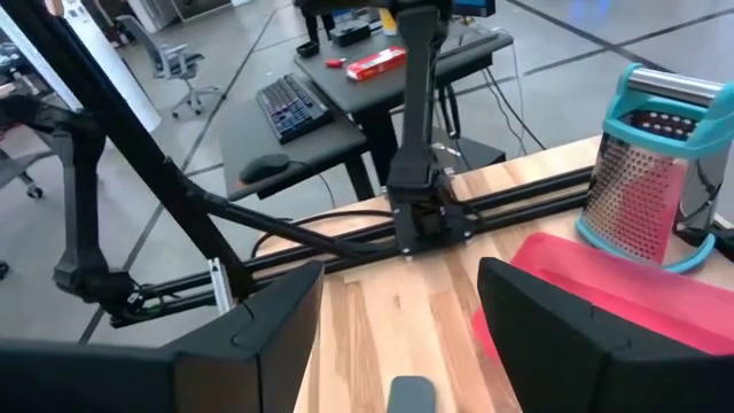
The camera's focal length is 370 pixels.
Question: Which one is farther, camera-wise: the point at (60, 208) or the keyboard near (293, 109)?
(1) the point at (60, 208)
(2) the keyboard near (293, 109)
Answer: 1

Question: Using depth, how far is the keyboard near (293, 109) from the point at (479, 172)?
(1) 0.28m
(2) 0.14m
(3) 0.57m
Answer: 3

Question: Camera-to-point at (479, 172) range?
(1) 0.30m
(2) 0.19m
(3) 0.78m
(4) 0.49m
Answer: 3

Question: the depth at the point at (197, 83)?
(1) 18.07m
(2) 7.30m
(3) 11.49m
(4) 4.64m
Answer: 4

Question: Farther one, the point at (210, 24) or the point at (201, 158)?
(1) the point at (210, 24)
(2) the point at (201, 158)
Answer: 1

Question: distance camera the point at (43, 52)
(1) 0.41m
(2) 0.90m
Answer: 1

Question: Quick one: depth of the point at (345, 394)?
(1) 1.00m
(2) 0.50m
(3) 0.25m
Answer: 2

